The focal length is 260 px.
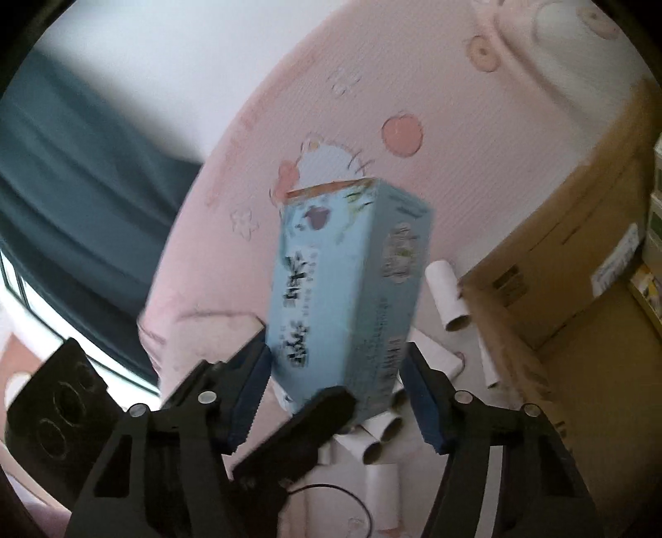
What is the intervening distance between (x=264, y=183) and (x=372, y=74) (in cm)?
24.1

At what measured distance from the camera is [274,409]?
49.8cm

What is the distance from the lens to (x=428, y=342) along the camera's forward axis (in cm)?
36.4

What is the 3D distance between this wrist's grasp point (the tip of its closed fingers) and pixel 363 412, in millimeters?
41

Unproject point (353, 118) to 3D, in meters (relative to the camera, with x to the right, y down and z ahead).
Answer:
(0.032, -0.223, 0.311)

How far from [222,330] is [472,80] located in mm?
719

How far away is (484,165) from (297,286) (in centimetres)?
33.9

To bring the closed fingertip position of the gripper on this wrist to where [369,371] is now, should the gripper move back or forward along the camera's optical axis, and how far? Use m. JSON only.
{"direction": "back", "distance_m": 0.036}

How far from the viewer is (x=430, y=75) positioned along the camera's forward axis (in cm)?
25.4

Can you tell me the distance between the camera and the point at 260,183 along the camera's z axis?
38.0 cm

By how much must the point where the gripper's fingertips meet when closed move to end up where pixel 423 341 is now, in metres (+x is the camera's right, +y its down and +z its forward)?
(0.143, 0.065, 0.242)

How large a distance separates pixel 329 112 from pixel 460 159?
19.8 centimetres

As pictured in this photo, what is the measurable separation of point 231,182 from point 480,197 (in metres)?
0.396

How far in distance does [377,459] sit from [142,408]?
36.4 centimetres

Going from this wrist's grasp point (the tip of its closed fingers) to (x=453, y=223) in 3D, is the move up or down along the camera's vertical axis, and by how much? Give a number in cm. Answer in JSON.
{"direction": "up", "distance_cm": 11.4}

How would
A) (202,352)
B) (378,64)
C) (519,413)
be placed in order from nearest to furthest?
(519,413) < (378,64) < (202,352)

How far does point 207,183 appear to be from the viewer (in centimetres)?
39.7

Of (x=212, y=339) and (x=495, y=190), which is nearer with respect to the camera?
(x=495, y=190)

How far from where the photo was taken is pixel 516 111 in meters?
0.235

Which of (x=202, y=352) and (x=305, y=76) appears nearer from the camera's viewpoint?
(x=305, y=76)

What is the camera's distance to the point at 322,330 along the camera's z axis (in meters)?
0.093

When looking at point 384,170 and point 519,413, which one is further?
point 384,170

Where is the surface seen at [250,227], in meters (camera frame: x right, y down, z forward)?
(-0.141, -0.085, 0.423)

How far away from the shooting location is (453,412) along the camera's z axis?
6.9cm

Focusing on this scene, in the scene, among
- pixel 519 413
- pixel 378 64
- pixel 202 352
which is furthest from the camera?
pixel 202 352

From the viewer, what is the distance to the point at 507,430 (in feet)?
0.187

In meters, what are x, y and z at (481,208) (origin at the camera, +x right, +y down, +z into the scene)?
(0.218, -0.098, 0.314)
